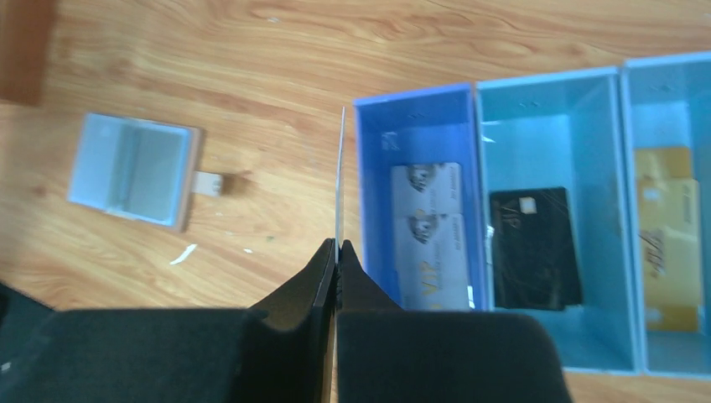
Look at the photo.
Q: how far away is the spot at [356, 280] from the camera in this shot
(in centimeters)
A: 9.6
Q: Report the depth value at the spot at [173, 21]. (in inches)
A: 14.6
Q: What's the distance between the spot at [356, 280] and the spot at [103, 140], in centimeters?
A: 38.9
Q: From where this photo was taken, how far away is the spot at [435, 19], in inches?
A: 11.8
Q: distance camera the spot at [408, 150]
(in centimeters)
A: 29.9
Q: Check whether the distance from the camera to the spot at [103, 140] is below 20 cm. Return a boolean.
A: false
